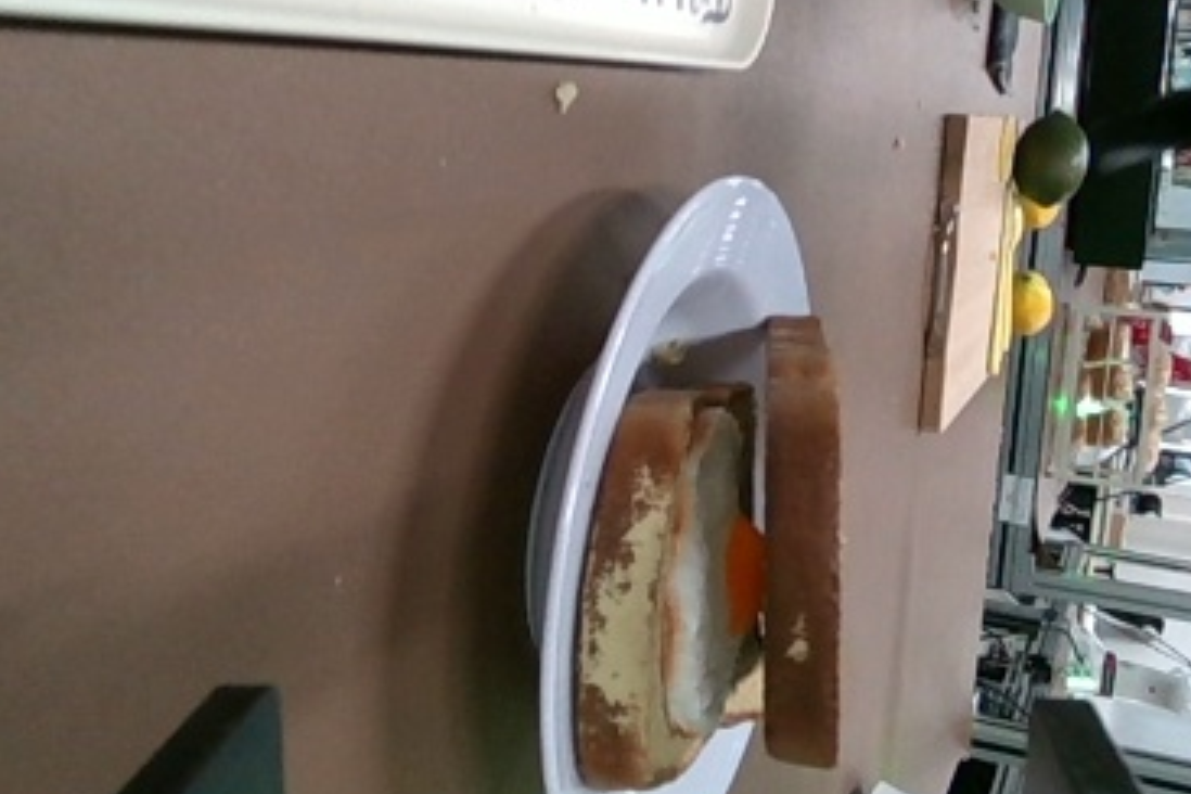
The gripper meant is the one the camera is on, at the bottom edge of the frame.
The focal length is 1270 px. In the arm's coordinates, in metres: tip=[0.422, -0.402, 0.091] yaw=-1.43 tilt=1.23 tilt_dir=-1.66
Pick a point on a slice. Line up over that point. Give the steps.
Slice: pixel (802, 401)
Where the gripper would land: (58, 623)
Error right in the picture ~ 0.160 m
Error up in the picture ~ -0.017 m (measured in the arm's xy plane; from this camera angle, the point appears above the landing spot)
Picture right, in the arm's axes = (cos(yaw), sin(yaw)) = (cos(-1.43), sin(-1.43)) = (0.140, -0.990)
Picture up, in the arm's axes = (-sin(yaw), cos(yaw)) = (0.990, 0.140)
Move = error right * picture right + error up * picture up = 0.160 * (0.140, -0.990) + (-0.017) * (0.990, 0.140) = (0.006, -0.161) m
New position = tip + move = (0.422, -0.402) + (0.006, -0.161) = (0.428, -0.563) m
Distance to move = sqrt(0.006**2 + (-0.161)**2) = 0.161 m
Lined up to begin with (within 0.02 m)? 0.161 >= 0.02, so no
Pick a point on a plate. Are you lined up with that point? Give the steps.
Plate: pixel (720, 268)
Where the gripper would land: (58, 623)
Error right in the picture ~ 0.231 m
Error up in the picture ~ -0.005 m (measured in the arm's xy plane; from this camera angle, the point appears above the landing spot)
Picture right, in the arm's axes = (cos(yaw), sin(yaw)) = (cos(-1.43), sin(-1.43)) = (0.140, -0.990)
Picture up, in the arm's axes = (-sin(yaw), cos(yaw)) = (0.990, 0.140)
Move = error right * picture right + error up * picture up = 0.231 * (0.140, -0.990) + (-0.005) * (0.990, 0.140) = (0.027, -0.229) m
New position = tip + move = (0.422, -0.402) + (0.027, -0.229) = (0.449, -0.631) m
Distance to move = sqrt(0.027**2 + (-0.229)**2) = 0.231 m
Lined up (within 0.02 m)? 0.231 >= 0.02, so no
